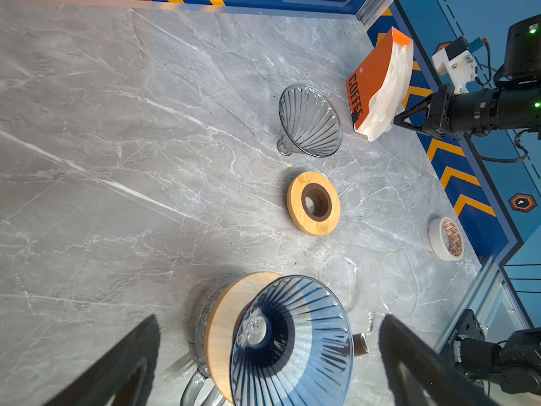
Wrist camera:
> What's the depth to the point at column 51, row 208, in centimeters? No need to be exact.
24 centimeters
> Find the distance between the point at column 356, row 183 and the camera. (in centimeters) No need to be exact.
46 centimeters
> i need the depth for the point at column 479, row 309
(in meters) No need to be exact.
0.55 meters
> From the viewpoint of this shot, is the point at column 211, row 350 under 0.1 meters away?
no
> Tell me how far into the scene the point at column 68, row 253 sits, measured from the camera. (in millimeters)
238 millimeters
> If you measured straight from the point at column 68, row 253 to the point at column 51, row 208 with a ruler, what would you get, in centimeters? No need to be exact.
5 centimeters
